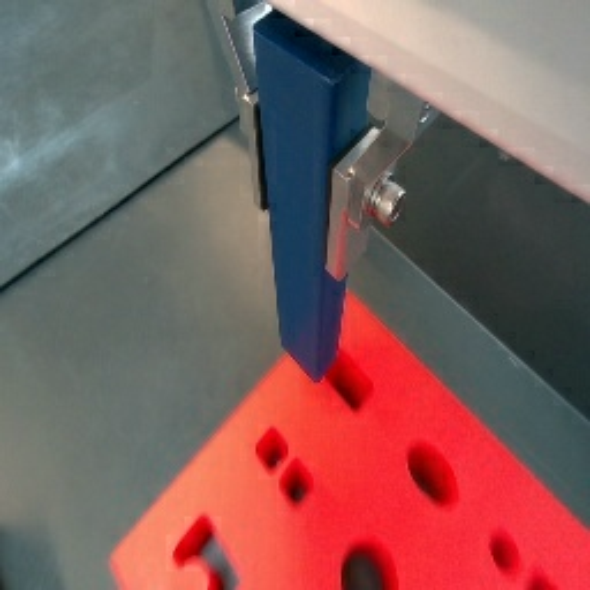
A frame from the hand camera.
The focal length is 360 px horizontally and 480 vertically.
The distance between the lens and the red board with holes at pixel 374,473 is 9.8 inches.
